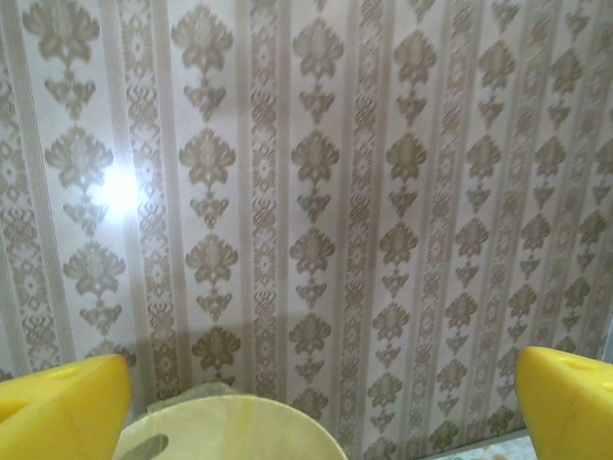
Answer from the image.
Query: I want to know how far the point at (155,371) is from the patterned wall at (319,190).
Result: around 34.0 cm
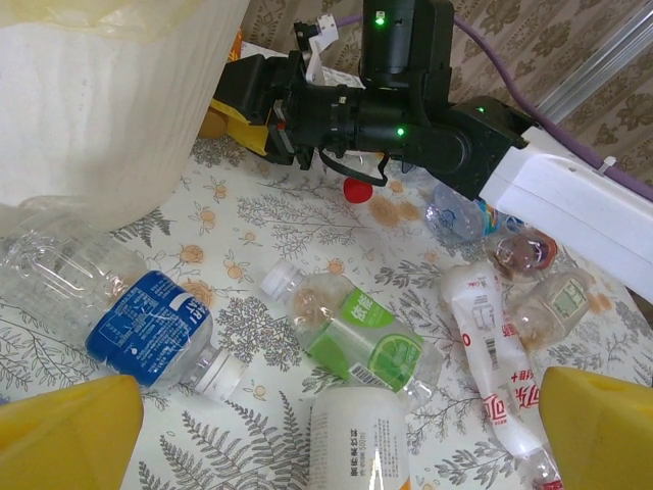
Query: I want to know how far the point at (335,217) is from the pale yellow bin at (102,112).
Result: around 26.7 cm
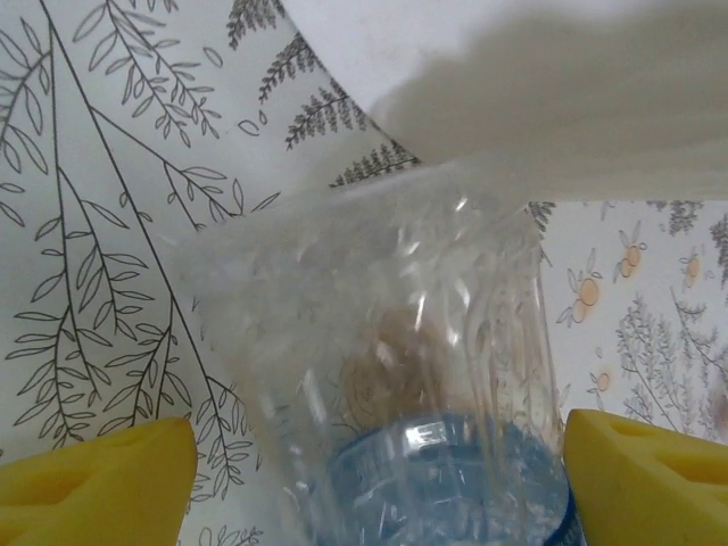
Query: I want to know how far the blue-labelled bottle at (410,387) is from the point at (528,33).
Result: around 8.8 cm
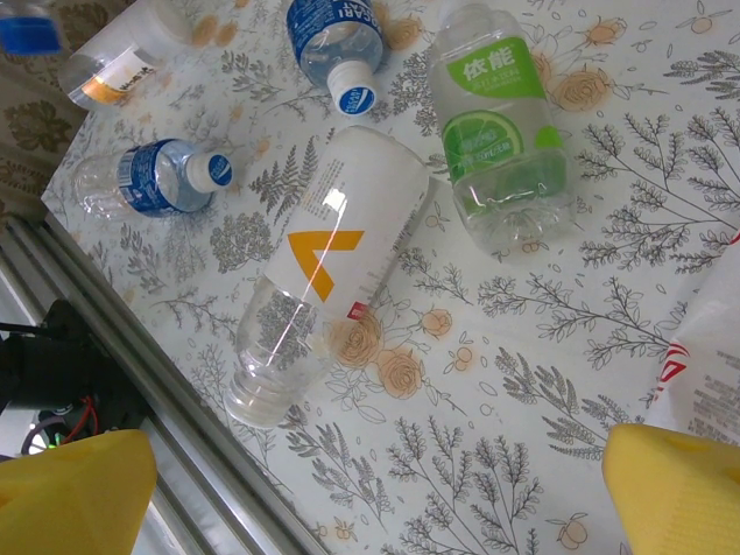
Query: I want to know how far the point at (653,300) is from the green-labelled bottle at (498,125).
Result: around 11.5 cm
